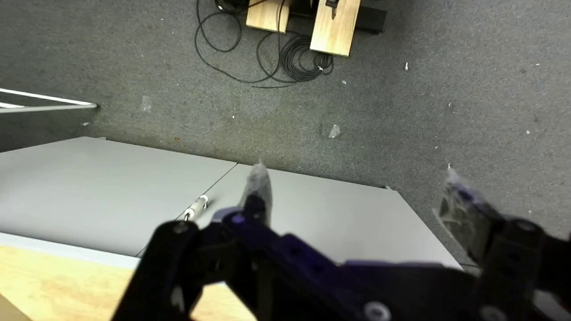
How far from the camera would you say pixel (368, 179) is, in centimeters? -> Around 125.1 cm.
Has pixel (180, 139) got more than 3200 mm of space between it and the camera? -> No.
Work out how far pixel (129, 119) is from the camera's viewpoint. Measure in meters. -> Around 1.285 m.
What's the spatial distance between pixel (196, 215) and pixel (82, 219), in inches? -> Around 8.1 in.
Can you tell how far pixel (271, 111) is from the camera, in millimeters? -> Around 1231 mm.
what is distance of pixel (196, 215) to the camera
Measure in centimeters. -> Around 69.3 cm.
